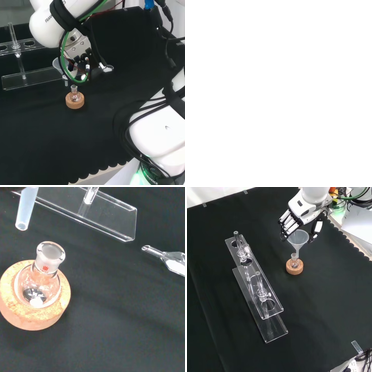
### Of the surface at (70,258) and the small round-bottom flask at (44,276), which has the smaller depth?
Weighing the surface at (70,258) against the small round-bottom flask at (44,276) for camera distance, the nearer is the small round-bottom flask at (44,276).

### Of the two, the surface at (144,197) and the surface at (75,227), which one is farther back?
When the surface at (144,197) and the surface at (75,227) are compared by camera distance, the farther is the surface at (144,197).

### is the surface at (163,236) more distant from the lens than the surface at (51,242)
yes

### Which is closer to the camera if you compare the surface at (148,202) and the surface at (119,279)?
Weighing the surface at (148,202) against the surface at (119,279) for camera distance, the nearer is the surface at (119,279).

